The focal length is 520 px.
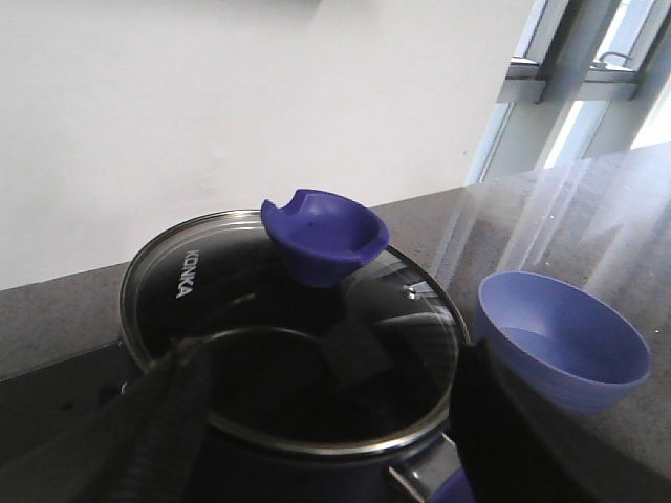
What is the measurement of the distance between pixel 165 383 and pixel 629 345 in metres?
0.503

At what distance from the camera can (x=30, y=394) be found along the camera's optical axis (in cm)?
34.6

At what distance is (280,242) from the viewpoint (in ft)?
0.727

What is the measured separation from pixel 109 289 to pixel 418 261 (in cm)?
33.8

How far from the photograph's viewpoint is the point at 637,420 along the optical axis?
46.7cm

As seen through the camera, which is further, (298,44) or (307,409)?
(298,44)

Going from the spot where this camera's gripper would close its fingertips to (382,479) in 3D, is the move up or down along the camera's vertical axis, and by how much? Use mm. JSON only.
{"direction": "down", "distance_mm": 61}

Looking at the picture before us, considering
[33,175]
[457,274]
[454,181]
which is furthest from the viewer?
[454,181]

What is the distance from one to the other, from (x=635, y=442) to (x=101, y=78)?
524mm

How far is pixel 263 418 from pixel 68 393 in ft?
0.756

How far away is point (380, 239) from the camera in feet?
0.740

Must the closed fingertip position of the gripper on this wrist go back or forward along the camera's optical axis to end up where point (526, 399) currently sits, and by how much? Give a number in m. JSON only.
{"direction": "back", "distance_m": 0.028}

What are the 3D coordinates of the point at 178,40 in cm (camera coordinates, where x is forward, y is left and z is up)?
(41.9, 12.7, 15.3)

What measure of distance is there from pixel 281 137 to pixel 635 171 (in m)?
1.000

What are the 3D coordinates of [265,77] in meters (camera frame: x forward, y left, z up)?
(0.493, 0.067, 0.146)

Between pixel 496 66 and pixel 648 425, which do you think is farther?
pixel 496 66

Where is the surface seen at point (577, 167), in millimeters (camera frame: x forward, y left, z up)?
(1123, -520, 137)

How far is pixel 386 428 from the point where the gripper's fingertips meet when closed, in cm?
8.8

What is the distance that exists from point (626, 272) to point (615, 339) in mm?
274

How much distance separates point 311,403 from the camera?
0.197 m

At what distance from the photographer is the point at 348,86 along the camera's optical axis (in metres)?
0.575

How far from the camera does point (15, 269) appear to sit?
427 mm

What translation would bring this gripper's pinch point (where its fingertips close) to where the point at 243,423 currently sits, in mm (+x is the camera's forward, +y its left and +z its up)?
(63, 31, -34)

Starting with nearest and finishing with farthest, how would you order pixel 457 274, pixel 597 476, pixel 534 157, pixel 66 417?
pixel 597 476 < pixel 66 417 < pixel 457 274 < pixel 534 157

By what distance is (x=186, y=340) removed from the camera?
211 mm

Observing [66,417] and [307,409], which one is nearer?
[307,409]

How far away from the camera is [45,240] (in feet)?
1.411
